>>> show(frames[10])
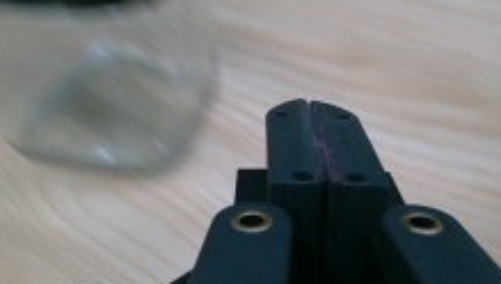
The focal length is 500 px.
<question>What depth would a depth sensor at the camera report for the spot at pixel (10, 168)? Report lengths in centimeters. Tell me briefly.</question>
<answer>The spot at pixel (10, 168) sits 18.6 cm from the camera.</answer>
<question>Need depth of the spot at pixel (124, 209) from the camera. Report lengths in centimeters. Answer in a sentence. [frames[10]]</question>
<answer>The distance between the lens and the spot at pixel (124, 209) is 17.0 cm.</answer>
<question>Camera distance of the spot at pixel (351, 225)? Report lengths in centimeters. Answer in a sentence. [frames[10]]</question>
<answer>The distance from the camera to the spot at pixel (351, 225) comes out to 7.8 cm.</answer>
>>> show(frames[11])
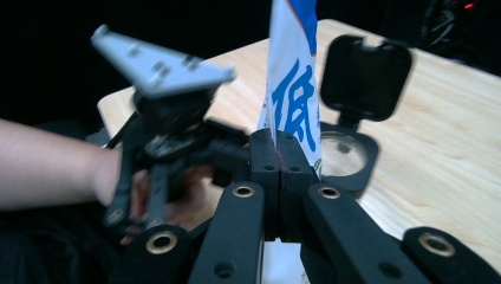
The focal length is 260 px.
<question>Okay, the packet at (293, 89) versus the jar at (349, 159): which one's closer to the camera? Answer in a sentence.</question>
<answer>Of the packet at (293, 89) and the jar at (349, 159), nearest the camera position is the packet.</answer>
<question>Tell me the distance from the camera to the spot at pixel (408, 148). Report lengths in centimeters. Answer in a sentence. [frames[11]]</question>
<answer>Looking through the camera, the spot at pixel (408, 148) is about 33.9 cm away.</answer>
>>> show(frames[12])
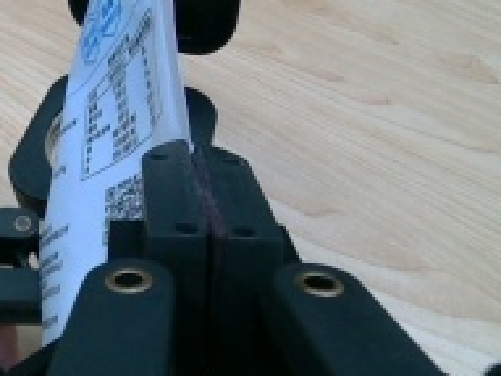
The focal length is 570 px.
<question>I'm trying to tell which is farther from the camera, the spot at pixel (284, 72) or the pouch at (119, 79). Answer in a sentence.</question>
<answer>For the spot at pixel (284, 72) versus the pouch at (119, 79), the deeper object is the spot at pixel (284, 72).</answer>
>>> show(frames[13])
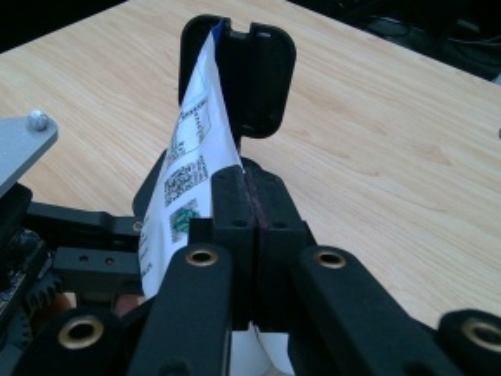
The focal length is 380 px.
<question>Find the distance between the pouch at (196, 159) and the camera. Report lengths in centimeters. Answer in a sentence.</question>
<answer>The pouch at (196, 159) appears at a camera distance of 14.6 cm.</answer>
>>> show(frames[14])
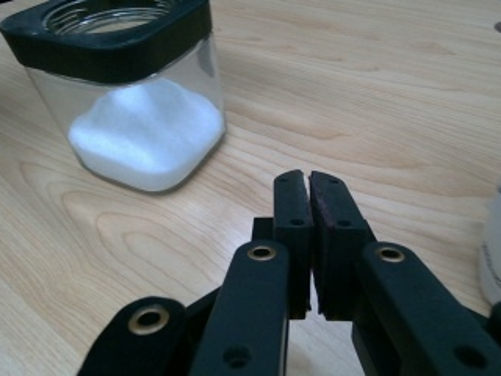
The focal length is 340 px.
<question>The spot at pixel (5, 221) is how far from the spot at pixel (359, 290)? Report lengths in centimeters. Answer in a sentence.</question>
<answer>From the spot at pixel (359, 290) to the spot at pixel (5, 221) it is 18.5 cm.</answer>
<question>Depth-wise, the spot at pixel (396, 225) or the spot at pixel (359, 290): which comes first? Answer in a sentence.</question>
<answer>Comparing the spot at pixel (396, 225) and the spot at pixel (359, 290), the smaller distance from the camera belongs to the spot at pixel (359, 290).</answer>
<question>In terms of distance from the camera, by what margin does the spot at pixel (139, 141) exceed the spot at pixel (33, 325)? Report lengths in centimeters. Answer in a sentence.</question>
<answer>Subtracting the depth of the spot at pixel (33, 325) from that of the spot at pixel (139, 141) gives 3.5 cm.</answer>
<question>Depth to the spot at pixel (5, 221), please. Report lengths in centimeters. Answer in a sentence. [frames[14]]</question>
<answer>The spot at pixel (5, 221) appears at a camera distance of 18.4 cm.</answer>
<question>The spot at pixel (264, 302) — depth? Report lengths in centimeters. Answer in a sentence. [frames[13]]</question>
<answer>Along the camera's viewing axis, the spot at pixel (264, 302) is 8.3 cm out.</answer>
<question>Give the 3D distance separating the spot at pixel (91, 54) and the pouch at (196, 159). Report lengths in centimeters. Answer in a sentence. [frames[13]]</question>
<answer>The distance from the spot at pixel (91, 54) to the pouch at (196, 159) is 40.9 cm.</answer>
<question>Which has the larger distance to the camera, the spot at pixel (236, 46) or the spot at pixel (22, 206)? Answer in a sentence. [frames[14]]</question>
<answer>When the spot at pixel (236, 46) and the spot at pixel (22, 206) are compared by camera distance, the farther is the spot at pixel (236, 46).</answer>
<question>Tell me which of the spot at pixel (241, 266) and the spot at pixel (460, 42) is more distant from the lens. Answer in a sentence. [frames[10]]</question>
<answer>From the camera's viewpoint, the farther of the spot at pixel (241, 266) and the spot at pixel (460, 42) is the spot at pixel (460, 42).</answer>
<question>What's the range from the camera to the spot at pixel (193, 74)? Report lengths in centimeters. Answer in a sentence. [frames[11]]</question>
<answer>The spot at pixel (193, 74) lies at roughly 15.7 cm from the camera.</answer>
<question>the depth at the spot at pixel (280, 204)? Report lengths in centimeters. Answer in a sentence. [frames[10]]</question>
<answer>The distance from the camera to the spot at pixel (280, 204) comes out to 7.9 cm.</answer>
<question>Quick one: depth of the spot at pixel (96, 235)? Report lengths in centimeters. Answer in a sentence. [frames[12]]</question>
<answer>The spot at pixel (96, 235) has a depth from the camera of 14.3 cm.</answer>
